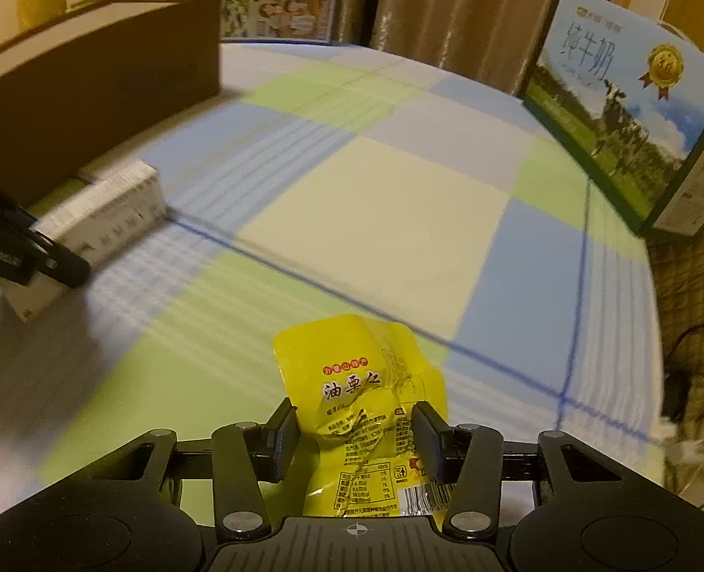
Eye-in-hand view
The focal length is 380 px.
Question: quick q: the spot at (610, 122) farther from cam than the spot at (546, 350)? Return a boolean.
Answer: true

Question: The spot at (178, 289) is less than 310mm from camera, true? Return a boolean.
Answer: true

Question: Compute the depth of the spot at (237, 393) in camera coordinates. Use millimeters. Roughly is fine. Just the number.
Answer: 174

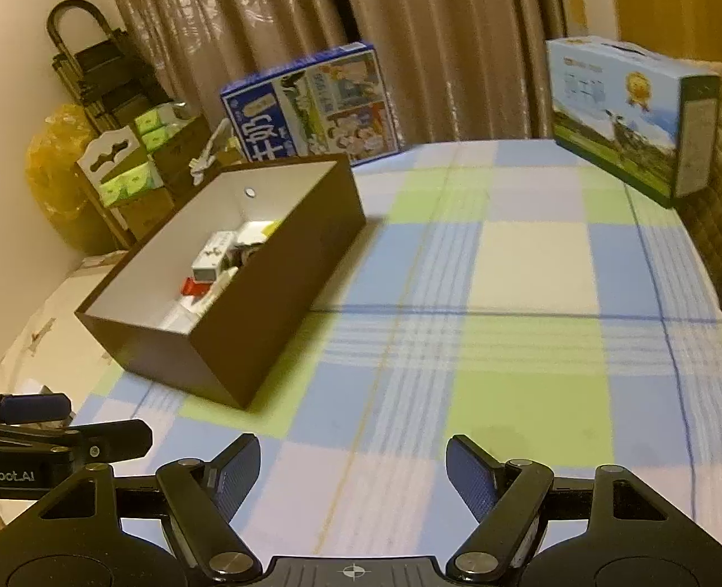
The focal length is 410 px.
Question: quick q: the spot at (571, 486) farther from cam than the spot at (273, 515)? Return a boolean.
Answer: false

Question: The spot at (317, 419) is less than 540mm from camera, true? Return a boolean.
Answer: true

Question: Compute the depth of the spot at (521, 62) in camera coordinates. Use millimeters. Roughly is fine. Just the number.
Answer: 1263

